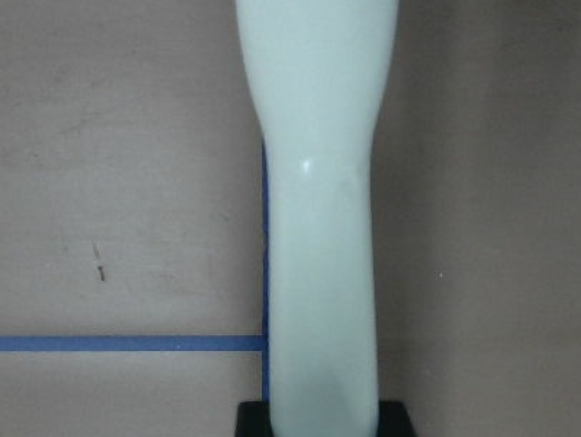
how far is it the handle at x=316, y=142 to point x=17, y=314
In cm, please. About 31.8 centimetres.
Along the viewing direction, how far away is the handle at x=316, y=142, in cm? About 14.6 centimetres.
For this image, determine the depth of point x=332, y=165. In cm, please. About 14.6 centimetres.
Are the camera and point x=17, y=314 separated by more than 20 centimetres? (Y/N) Y.
